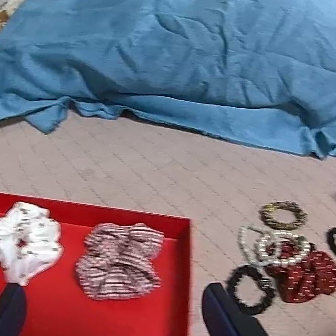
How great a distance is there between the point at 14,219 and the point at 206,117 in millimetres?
385

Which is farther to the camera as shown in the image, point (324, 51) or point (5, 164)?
point (324, 51)

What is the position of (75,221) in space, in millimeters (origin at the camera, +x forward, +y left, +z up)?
(312, 102, -60)

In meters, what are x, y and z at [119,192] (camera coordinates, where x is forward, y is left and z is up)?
(0.378, 0.063, -0.031)

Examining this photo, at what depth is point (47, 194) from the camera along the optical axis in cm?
35.6

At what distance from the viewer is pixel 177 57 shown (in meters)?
0.51

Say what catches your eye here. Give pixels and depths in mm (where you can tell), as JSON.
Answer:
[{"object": "white dotted scrunchie", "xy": [23, 243], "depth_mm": 257}, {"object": "red-and-white striped scrunchie", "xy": [118, 268], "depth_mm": 252}, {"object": "blue sheet", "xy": [190, 47], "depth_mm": 500}, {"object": "pearl bracelet", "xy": [277, 248]}, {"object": "red scrunchie", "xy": [308, 277], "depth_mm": 275}, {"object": "black bead bracelet", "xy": [251, 289]}]

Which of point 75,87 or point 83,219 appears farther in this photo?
point 75,87

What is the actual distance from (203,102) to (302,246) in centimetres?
33.0

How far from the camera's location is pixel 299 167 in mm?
485

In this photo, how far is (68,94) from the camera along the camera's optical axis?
0.53 meters

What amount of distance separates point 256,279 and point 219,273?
4.3 centimetres

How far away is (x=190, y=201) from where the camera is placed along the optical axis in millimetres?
381

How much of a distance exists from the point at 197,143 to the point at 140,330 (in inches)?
13.13

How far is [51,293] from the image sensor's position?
0.792ft

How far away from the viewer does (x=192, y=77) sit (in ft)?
1.73

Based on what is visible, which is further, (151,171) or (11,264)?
(151,171)

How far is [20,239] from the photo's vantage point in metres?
0.25
